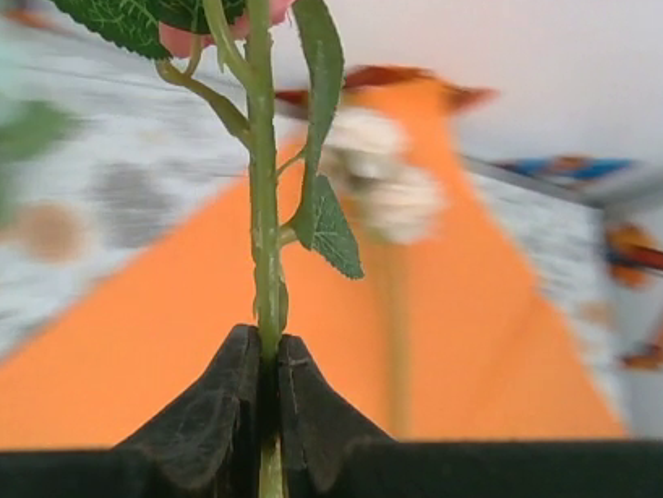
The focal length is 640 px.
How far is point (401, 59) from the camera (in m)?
0.495
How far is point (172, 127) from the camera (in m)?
0.456
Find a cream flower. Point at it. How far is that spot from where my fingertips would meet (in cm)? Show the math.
Where the fingertips would meet: pixel (268, 342), depth ≈ 14.9 cm
Cream flower: pixel (401, 205), depth ≈ 49.7 cm
Forward = object depth - fingertip depth = 49.7 - 14.9 = 34.8 cm
Right of the fingertips ≈ 10.7 cm
Down from the fingertips ≈ -6.3 cm
Distance = sqrt(forward^2 + right^2 + down^2) = sqrt(34.8^2 + 10.7^2 + (-6.3)^2) = 36.9 cm
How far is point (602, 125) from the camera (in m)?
0.612
